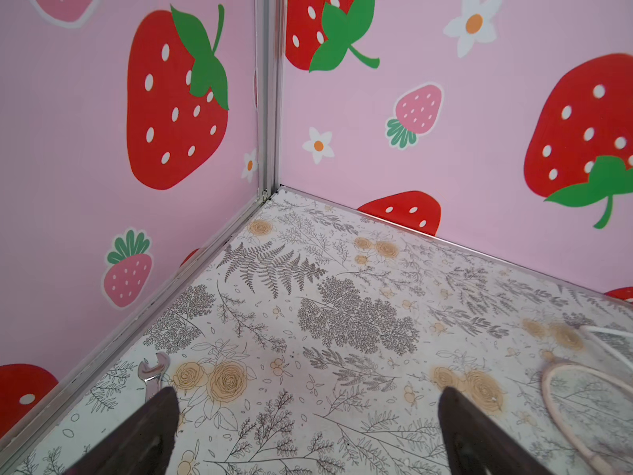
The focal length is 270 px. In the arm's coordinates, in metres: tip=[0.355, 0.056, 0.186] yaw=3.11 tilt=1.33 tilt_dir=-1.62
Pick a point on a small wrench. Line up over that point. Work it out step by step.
Small wrench: pixel (153, 370)
Going straight down, the gripper lands: below the picture
Offset right in the picture: about -0.141 m
Offset up in the picture: about 0.094 m
Picture right, in the arm's axes = (cos(yaw), sin(yaw)) = (cos(3.11), sin(3.11)) = (-1.000, 0.032)
Picture up, in the arm's axes = (-sin(yaw), cos(yaw)) = (-0.032, -1.000)
Move = offset right * picture right + offset up * picture up = -0.141 * (-1.000, 0.032) + 0.094 * (-0.032, -1.000) = (0.138, -0.099) m
Target = tip + move = (0.355, 0.056) + (0.138, -0.099) = (0.493, -0.043) m
Distance to move = sqrt(0.138^2 + (-0.099)^2) = 0.170 m
Lined up to begin with (within 0.02 m)? 0.170 >= 0.02, so no
